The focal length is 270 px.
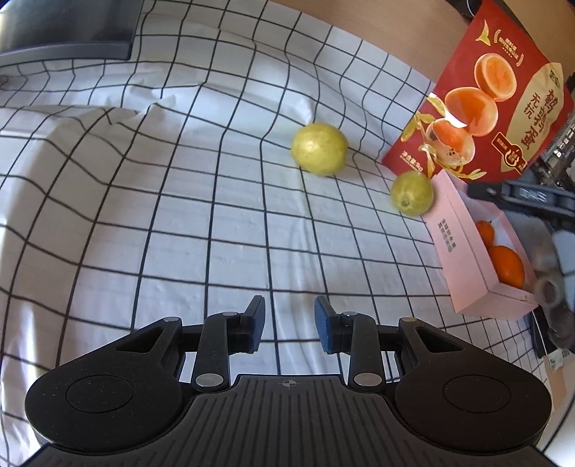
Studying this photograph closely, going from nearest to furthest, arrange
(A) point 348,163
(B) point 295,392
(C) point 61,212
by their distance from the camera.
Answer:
(B) point 295,392 < (C) point 61,212 < (A) point 348,163

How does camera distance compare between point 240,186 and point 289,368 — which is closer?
point 289,368

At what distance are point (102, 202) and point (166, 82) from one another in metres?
0.165

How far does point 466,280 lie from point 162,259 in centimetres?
30.4

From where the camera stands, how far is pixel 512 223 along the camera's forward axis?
1.272 feet

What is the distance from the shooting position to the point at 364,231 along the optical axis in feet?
0.915

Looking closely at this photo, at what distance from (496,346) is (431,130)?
1.042 feet

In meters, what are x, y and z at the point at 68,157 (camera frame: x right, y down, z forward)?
(-0.175, -0.063, 0.155)

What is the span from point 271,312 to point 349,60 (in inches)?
13.49

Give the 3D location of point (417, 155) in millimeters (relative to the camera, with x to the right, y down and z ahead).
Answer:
(198, -125, 363)

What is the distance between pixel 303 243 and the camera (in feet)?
0.772

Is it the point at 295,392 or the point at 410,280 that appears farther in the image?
the point at 410,280

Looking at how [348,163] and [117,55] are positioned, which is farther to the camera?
[348,163]

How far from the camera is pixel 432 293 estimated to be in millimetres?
263

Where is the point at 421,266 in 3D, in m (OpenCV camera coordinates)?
(0.155, 0.033, 0.283)

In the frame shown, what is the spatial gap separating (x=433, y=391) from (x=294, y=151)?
268mm

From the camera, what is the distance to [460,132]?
12.18 inches

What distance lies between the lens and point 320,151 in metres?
0.273

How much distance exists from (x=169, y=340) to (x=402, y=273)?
244 mm

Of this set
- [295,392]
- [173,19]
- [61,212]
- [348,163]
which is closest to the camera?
[295,392]

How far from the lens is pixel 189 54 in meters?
0.247

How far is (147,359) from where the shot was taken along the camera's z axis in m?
0.062

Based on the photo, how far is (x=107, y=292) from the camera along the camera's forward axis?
14.4 cm
